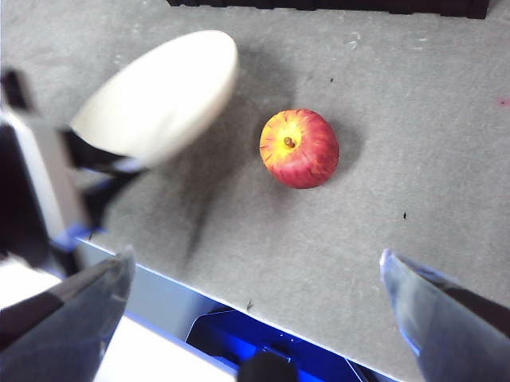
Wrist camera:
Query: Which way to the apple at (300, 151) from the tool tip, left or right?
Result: right
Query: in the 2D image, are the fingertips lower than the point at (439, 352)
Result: no
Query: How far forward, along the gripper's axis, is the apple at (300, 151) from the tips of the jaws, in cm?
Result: 17.7 cm
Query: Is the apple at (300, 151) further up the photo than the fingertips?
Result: yes
